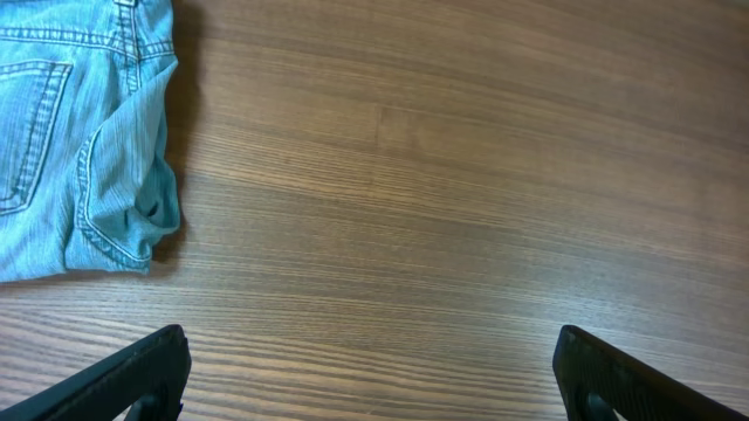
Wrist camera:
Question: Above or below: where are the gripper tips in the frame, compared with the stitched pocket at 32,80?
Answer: In the frame, the gripper tips are below the stitched pocket at 32,80.

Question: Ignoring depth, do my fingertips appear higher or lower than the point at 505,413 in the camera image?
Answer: The fingertips are higher in the camera image.

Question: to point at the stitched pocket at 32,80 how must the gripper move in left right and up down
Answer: Correction is 230 mm to the left and 40 mm up.

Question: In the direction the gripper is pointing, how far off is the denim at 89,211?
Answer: Approximately 137 mm.

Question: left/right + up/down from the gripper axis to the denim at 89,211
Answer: The in-plane displacement from the gripper axis to the denim at 89,211 amounts to 176 mm to the left and 30 mm down.

